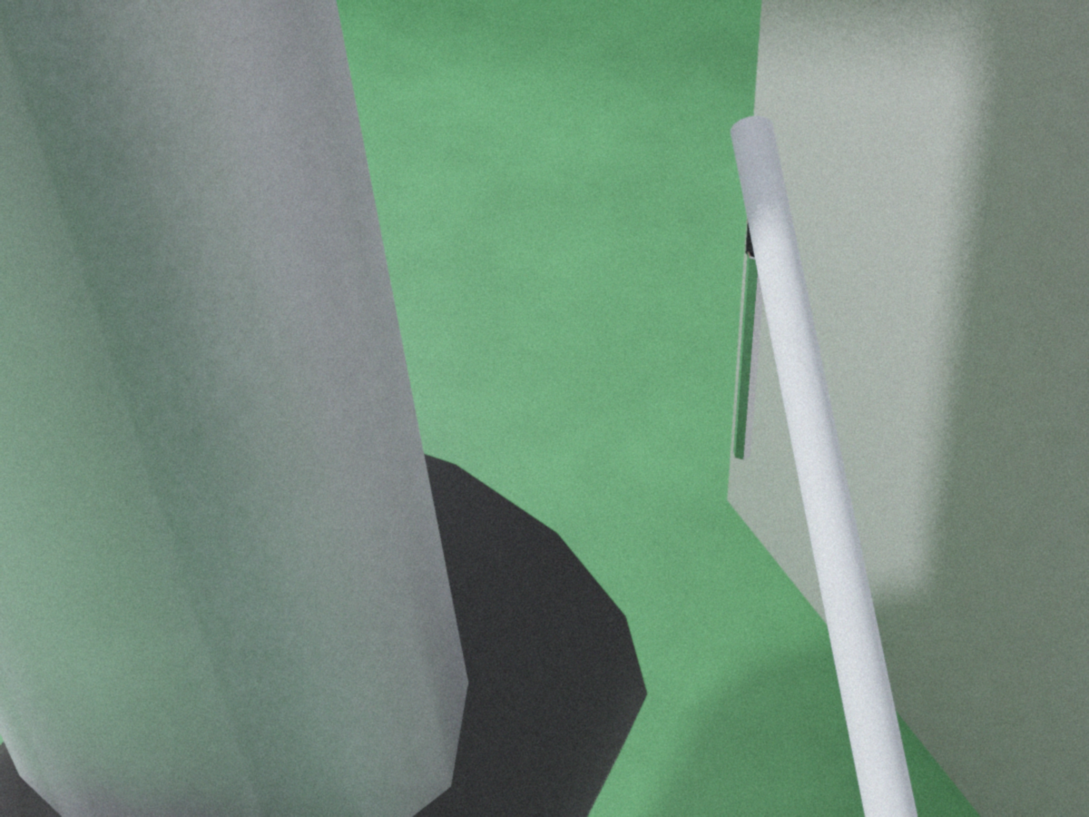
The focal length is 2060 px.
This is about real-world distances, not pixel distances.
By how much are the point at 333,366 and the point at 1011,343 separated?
248mm

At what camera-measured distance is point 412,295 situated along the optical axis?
30.25 inches

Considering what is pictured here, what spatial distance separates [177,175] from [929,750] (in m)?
0.422

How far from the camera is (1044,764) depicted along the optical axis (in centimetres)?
56.1

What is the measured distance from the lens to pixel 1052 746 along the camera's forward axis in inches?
21.79

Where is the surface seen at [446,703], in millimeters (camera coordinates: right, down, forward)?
(-18, 53, 370)

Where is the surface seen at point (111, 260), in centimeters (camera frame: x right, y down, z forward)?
(-5.5, -1.9, 26.1)

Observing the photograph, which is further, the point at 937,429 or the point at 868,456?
the point at 868,456

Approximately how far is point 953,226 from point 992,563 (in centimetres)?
9.8

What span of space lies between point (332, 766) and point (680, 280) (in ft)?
1.474

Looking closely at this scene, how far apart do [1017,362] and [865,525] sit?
0.389ft

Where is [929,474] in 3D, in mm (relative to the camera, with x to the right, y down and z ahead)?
(105, 18, 560)

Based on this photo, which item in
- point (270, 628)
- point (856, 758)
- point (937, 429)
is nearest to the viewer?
point (856, 758)

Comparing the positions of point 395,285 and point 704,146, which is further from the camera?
point 704,146

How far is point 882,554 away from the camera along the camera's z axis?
0.604m

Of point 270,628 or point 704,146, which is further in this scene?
point 704,146

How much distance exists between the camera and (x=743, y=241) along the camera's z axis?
2.579 feet

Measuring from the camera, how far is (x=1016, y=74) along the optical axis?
1.500 feet

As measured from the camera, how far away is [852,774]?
2.031 ft

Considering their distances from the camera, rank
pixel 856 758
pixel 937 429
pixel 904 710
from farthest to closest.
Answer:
1. pixel 904 710
2. pixel 937 429
3. pixel 856 758

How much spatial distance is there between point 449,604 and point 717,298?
0.413 metres

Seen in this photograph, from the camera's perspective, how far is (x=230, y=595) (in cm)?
30.7

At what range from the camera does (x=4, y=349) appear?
26.8 cm
